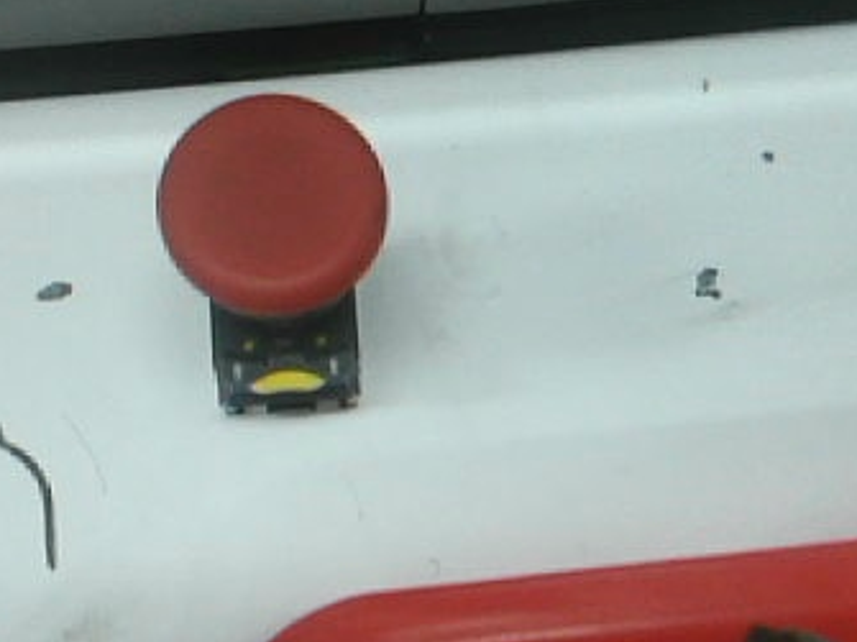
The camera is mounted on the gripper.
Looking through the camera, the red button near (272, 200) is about 8.2 inches away.
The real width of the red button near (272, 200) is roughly 1.5 inches.
